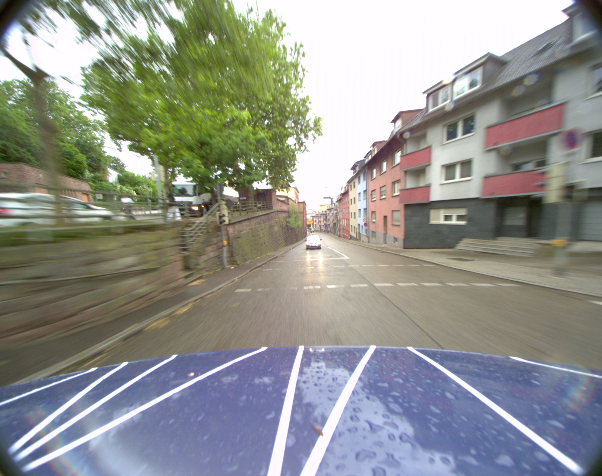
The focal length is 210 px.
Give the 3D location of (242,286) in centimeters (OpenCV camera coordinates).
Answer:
(-215, 166, 764)

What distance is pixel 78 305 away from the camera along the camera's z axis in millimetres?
3605

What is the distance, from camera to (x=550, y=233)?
404 inches

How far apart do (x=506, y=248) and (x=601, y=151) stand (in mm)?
6036

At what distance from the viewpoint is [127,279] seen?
444 centimetres

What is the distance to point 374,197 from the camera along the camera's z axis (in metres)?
27.8

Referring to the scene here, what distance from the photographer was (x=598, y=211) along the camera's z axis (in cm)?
920

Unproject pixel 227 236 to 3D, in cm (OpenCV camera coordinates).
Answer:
(-404, -24, 1141)

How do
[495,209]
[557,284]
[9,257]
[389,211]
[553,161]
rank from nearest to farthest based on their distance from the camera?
1. [9,257]
2. [557,284]
3. [553,161]
4. [495,209]
5. [389,211]

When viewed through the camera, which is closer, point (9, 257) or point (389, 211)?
point (9, 257)

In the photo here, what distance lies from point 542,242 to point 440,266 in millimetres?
5219

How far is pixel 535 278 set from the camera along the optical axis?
679 cm

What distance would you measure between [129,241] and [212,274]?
5.20 metres

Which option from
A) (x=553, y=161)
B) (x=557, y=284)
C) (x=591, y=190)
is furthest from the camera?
(x=553, y=161)

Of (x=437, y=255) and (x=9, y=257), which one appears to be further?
(x=437, y=255)

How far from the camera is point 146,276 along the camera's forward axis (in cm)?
490

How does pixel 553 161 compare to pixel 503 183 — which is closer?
pixel 553 161

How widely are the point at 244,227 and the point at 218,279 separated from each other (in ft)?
19.7

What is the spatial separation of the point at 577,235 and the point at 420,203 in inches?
305

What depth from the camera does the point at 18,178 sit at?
21.8 meters

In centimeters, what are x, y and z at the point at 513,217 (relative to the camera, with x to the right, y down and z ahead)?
(1216, -132, 1216)

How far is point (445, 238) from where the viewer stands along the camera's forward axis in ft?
49.0

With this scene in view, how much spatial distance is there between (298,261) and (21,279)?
452 inches
